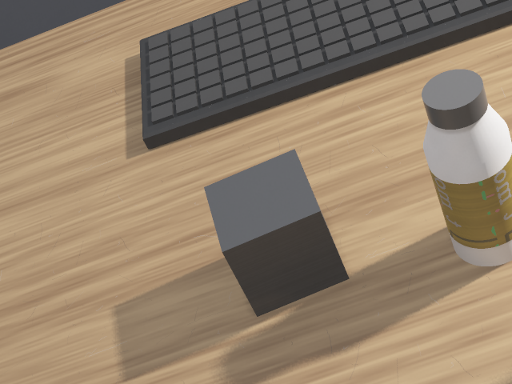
Question: Please compute the straight-line distance between pixel (279, 7) and pixel (478, 247). [inches]
Answer: Approximately 12.0 in

Question: Please compute the straight-line distance between the bottle at pixel (470, 166) and the block at pixel (274, 234). [inches]
Answer: Approximately 4.4 in

Question: Please compute the straight-line distance between pixel (145, 95) and pixel (274, 38). [inches]
Answer: Approximately 4.2 in

Question: Please compute the straight-line distance between pixel (142, 282) and pixel (494, 170). [inches]
Answer: Approximately 9.4 in

